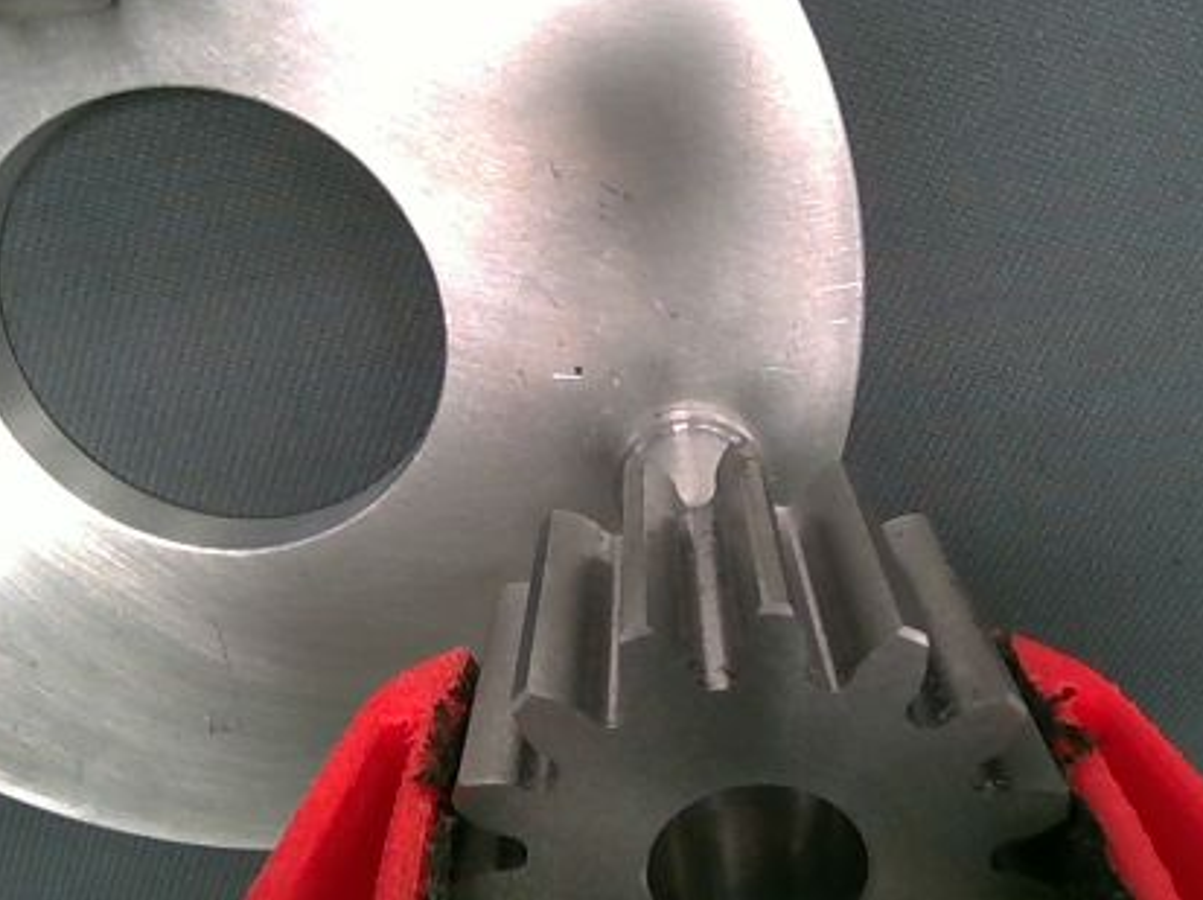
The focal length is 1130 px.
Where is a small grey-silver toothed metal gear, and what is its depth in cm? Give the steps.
Position in the image: (755, 761)
Opposite edges: (464, 751), (1047, 751)
Span in pixels = 1047 - 464 = 583 px
Real span ~ 4.0 cm
Depth = focal length * real span / span in pixels = 1130 * 4.0 / 583 = 7.8 cm
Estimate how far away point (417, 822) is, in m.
0.07
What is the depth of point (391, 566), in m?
0.12
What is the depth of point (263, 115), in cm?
10.9
